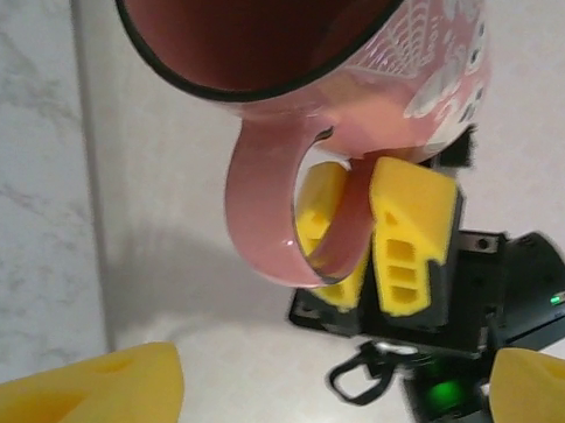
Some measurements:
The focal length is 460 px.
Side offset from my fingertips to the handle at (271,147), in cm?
1.6 centimeters left.

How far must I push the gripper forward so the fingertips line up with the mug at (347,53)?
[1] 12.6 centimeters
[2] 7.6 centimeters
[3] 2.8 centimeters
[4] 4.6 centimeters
3

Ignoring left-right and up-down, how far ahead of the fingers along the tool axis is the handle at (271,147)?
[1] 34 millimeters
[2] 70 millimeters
1

